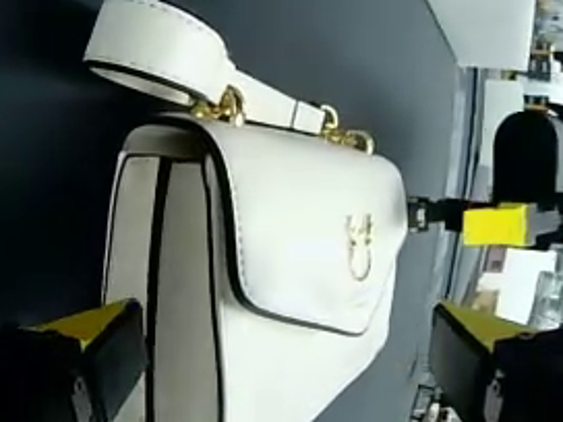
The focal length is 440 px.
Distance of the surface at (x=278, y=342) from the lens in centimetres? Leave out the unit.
16.7
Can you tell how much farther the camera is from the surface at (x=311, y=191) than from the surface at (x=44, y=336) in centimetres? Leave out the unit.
9.6
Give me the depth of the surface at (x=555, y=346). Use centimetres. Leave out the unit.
7.9
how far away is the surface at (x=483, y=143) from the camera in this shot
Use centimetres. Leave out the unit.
151.2
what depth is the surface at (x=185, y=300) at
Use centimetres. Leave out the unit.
13.8
